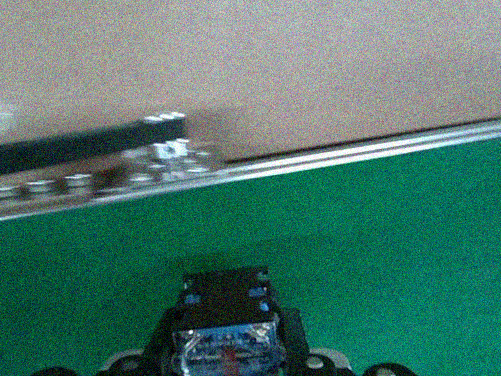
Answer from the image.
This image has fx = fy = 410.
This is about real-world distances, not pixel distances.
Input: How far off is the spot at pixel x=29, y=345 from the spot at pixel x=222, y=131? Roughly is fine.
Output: 141mm
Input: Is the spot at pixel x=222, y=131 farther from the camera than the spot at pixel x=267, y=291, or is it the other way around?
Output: the spot at pixel x=222, y=131
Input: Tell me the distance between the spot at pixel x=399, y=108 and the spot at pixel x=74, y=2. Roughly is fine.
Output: 194mm
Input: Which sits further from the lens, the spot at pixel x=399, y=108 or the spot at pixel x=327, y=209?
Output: the spot at pixel x=399, y=108
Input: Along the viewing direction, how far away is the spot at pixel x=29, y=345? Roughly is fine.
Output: 178mm
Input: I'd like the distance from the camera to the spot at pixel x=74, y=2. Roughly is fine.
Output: 203mm
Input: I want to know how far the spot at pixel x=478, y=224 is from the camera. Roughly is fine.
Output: 195mm
